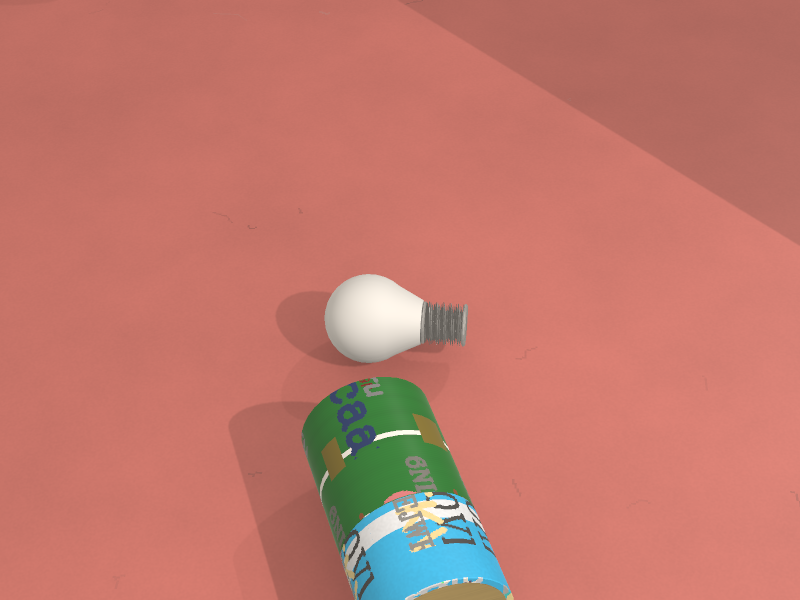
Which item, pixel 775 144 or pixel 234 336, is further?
pixel 775 144

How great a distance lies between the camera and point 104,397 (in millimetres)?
371

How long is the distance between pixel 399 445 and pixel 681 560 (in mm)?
76

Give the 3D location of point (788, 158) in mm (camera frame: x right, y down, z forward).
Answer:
(125, -45, 441)

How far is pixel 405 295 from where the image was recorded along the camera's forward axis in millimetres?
369

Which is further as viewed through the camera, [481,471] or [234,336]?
[234,336]

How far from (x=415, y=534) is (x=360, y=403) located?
40 mm

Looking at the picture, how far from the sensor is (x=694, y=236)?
415mm

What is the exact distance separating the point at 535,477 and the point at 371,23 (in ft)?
0.701

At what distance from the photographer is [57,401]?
370mm

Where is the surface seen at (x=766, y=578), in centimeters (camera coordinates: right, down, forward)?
(8.7, 6.6, 32.7)

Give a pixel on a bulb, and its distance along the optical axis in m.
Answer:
(387,319), 0.363 m

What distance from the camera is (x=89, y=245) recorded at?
0.415 meters

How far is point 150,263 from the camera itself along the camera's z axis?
40.9 cm

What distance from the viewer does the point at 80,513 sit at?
1.127 ft

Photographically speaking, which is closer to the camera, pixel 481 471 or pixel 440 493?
pixel 440 493

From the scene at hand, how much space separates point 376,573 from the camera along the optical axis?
0.297 meters

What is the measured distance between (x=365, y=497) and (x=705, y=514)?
0.090 meters
